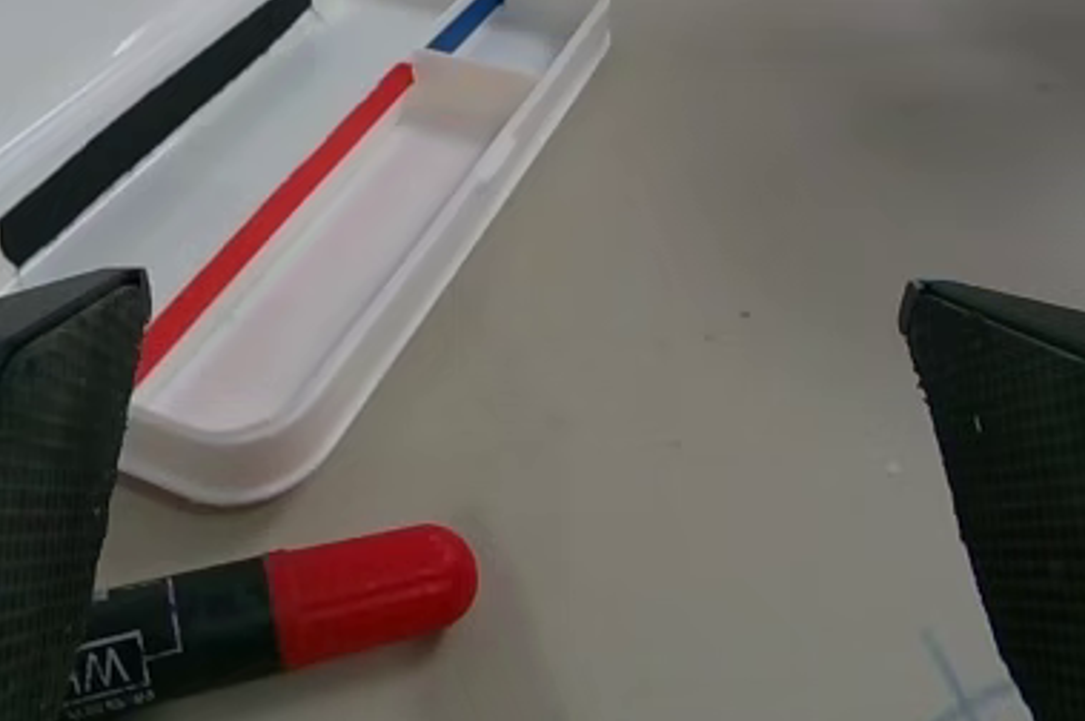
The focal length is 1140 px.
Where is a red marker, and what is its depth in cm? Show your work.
Position in the image: (227, 625)
Edge pixels: (248, 561), (276, 672)
Size in pixels = √((276 − 248)² + (672 − 561)²) = 114 px
Real size ≈ 1.7 cm
Distance from the camera = focal length × real size ÷ size in pixels = 1140 × 1.7 ÷ 114 = 17.0 cm
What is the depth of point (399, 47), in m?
0.329
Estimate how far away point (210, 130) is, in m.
0.293
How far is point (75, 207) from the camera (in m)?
0.262
